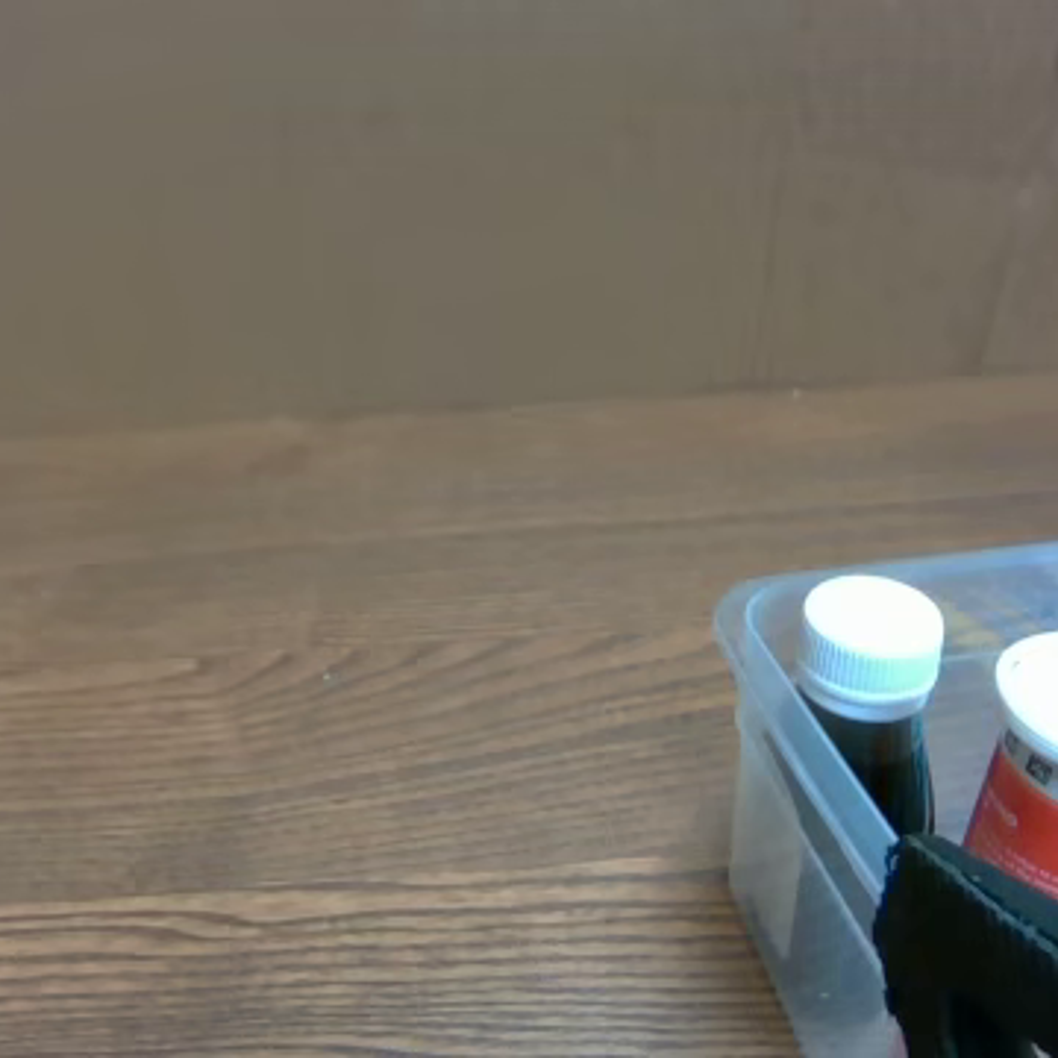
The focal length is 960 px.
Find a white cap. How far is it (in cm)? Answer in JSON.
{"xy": [871, 618], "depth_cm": 21.0}
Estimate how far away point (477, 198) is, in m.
0.55
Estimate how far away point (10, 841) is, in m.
0.32
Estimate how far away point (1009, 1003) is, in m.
0.08
